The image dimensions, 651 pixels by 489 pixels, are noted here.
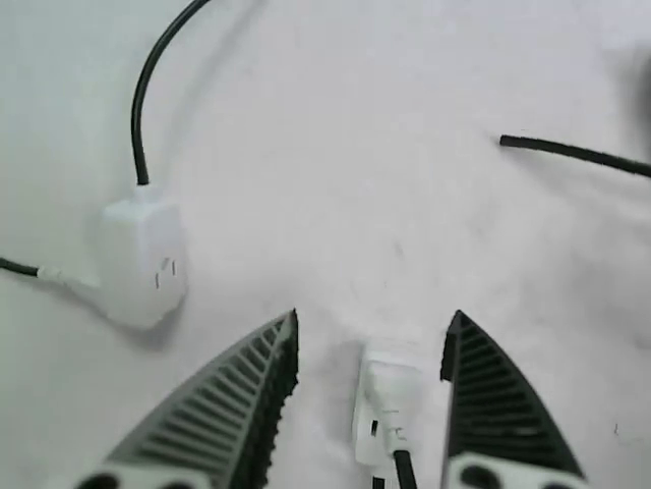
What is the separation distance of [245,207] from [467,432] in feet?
0.430

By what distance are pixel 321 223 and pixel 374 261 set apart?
27 mm

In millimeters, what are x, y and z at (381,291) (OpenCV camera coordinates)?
(28, 22, 195)

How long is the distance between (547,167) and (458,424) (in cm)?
12.0

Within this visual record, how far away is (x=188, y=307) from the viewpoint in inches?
7.97

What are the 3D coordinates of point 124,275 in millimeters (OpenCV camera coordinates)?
(-73, 14, 178)

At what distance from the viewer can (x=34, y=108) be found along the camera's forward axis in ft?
0.650

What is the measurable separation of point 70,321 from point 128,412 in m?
0.049

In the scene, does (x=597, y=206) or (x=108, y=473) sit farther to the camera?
(x=597, y=206)

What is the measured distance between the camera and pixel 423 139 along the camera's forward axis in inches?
6.99

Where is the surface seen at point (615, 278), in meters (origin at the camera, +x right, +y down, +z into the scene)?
(0.114, 0.015, 0.176)

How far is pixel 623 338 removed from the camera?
0.180 m

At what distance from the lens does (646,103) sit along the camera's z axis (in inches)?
6.53

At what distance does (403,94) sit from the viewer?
17.7 centimetres

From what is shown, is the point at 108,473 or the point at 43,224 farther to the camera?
the point at 43,224

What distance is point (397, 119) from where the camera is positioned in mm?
178

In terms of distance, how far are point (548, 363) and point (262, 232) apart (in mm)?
127

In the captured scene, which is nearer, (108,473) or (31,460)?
(108,473)

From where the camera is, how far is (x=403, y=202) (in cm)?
18.4

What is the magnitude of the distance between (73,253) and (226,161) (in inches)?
3.22

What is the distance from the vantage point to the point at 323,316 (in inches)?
7.85
